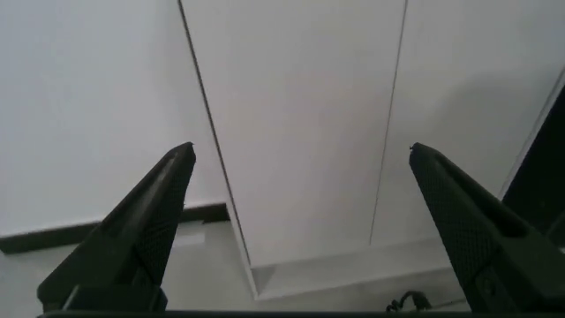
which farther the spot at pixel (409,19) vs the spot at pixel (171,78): The spot at pixel (171,78).
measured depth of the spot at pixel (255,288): 485 millimetres.
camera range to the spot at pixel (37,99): 454 millimetres.
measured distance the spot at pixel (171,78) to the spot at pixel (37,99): 218 millimetres.
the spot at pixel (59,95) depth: 455 millimetres.
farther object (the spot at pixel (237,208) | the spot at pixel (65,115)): The spot at pixel (65,115).
